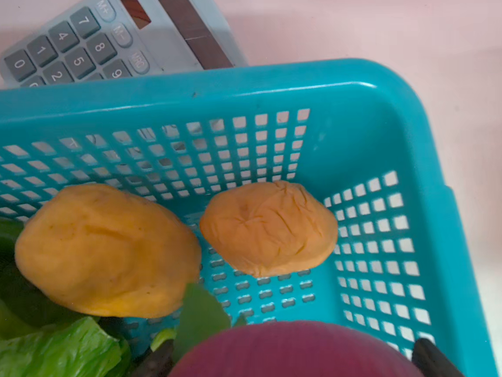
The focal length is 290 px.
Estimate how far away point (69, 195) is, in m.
0.140
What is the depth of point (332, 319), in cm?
21.7
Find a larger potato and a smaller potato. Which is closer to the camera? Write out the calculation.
Larger potato: pixel (108, 251), depth: about 14.2 cm
Smaller potato: pixel (269, 229), depth: about 16.3 cm
Compare the depths: 14.2 < 16.3
Answer: larger potato
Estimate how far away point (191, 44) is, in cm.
20.4
